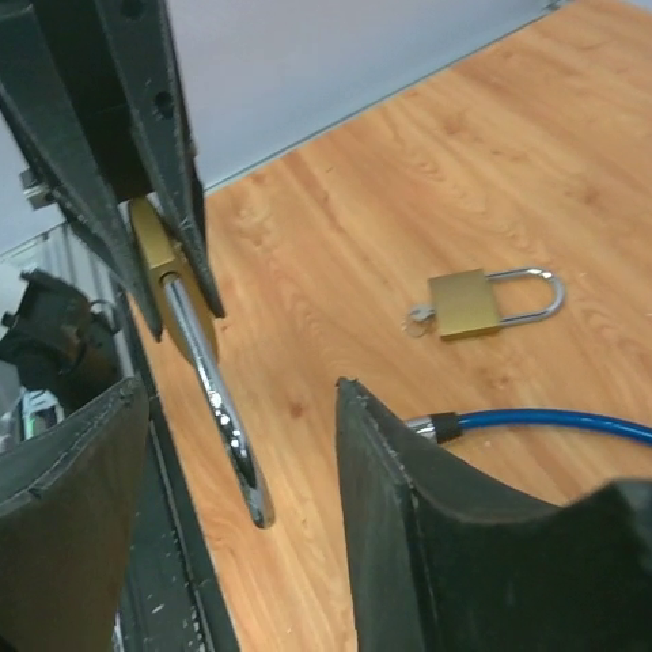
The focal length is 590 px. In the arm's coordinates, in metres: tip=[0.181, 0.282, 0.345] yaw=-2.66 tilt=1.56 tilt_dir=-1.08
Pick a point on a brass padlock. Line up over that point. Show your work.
Brass padlock: at (461, 313)
Spot straight below the gripper: (394, 643)
Gap right in the image ≈ 0.097 m
Gap up in the image ≈ 0.256 m
Image right, in the arm's axes = (cos(yaw), sin(yaw)) = (cos(-2.66), sin(-2.66)) = (-0.886, -0.463)
Image up, in the arm's axes = (-sin(yaw), cos(yaw)) = (0.463, -0.886)
Move = gap right × image right + gap up × image up = 0.097 × (-0.886, -0.463) + 0.256 × (0.463, -0.886) = (0.033, -0.272) m
Target = tip + move = (0.181, 0.282) + (0.033, -0.272) = (0.214, 0.010) m
Length of the move = √(0.033² + (-0.272)²) = 0.274 m
Lined up before moving (within 0.02 m)? 0.274 ≥ 0.02, so no
